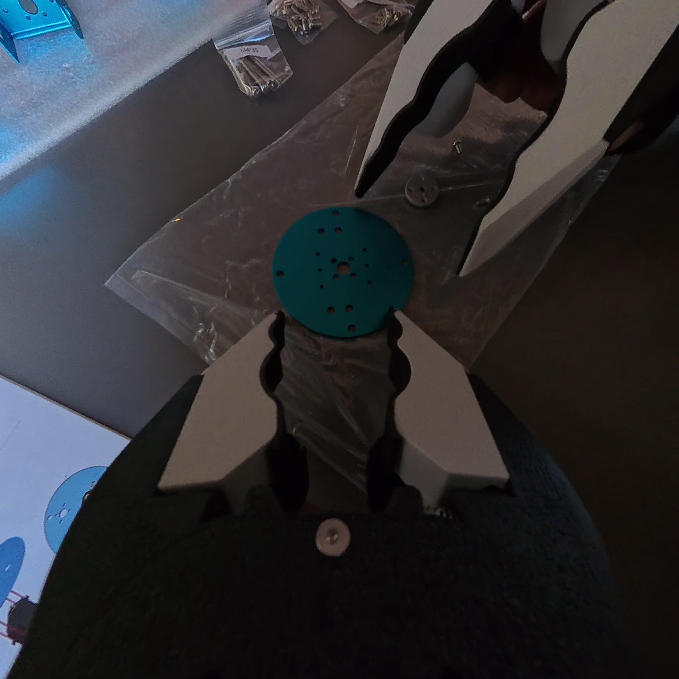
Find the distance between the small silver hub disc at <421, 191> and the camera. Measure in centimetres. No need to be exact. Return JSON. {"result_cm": 17}
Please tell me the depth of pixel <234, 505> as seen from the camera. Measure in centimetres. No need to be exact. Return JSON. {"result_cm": 7}
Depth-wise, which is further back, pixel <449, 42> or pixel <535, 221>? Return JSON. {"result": "pixel <535, 221>"}
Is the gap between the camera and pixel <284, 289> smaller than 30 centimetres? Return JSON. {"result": true}
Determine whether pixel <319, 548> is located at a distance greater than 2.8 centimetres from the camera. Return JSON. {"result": true}
